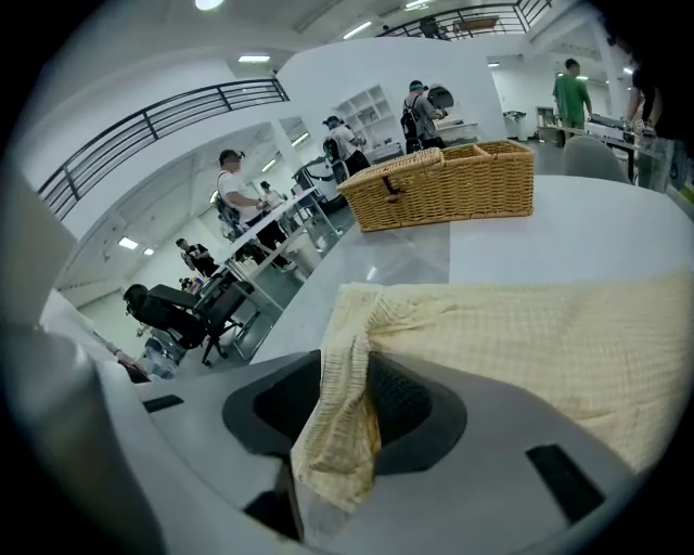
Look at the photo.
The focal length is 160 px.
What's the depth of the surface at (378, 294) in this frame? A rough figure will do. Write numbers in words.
Sixteen centimetres.

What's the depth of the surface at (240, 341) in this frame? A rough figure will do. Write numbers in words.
One hundred fifty-three centimetres.

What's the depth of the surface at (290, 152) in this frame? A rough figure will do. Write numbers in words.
Three hundred centimetres.

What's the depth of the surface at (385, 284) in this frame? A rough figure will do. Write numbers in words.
Twenty centimetres.

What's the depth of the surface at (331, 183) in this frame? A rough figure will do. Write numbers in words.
Two hundred ninety-five centimetres.

